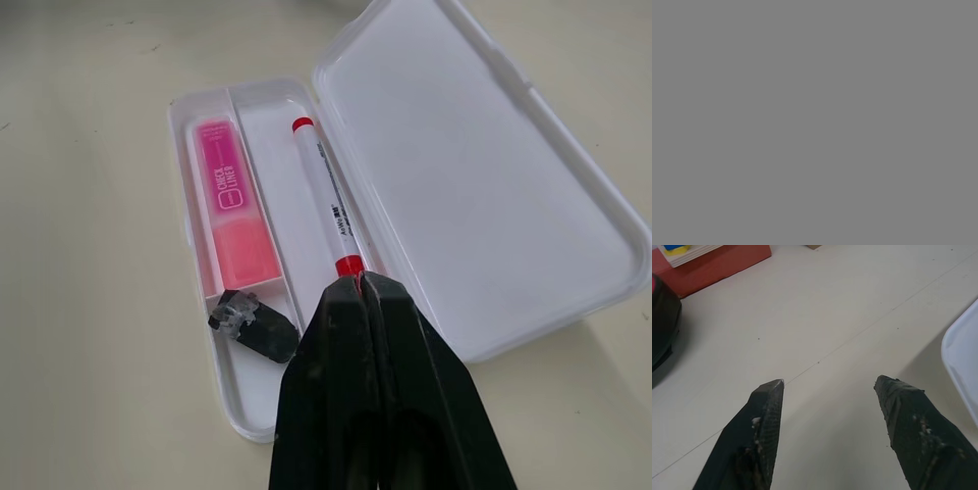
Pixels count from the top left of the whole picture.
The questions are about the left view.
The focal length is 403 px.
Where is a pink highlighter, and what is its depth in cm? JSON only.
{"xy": [232, 216], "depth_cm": 19.8}
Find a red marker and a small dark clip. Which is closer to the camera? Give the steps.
Red marker: at (326, 212), depth ~ 20.6 cm
Small dark clip: at (253, 325), depth ~ 16.9 cm
Comparison: 16.9 < 20.6
Closer: small dark clip
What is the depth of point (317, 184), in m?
0.21
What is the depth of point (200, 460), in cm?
15.7
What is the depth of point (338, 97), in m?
0.24
